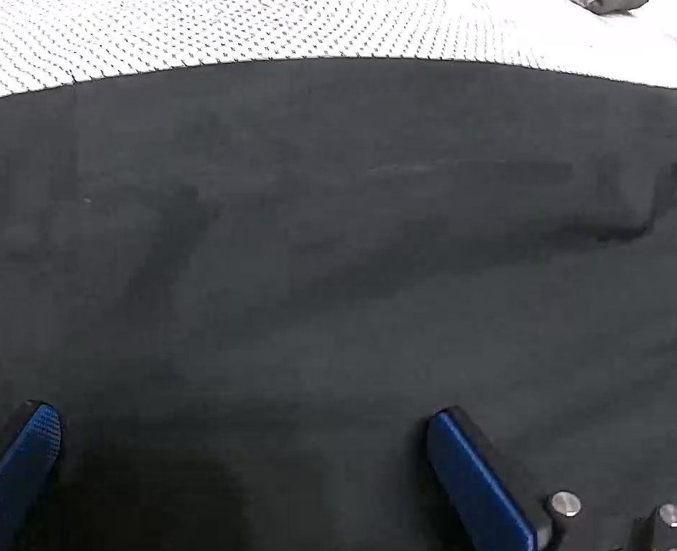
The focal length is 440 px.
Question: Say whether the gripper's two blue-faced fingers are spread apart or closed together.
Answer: spread apart

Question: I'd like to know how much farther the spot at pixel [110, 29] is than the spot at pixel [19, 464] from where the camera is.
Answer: approx. 16.8 cm

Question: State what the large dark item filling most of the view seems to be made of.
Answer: It seems to be made of fabric.

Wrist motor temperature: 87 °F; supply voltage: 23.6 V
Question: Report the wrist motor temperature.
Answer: 87 °F

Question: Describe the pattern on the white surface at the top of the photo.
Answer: rows of small dark marks

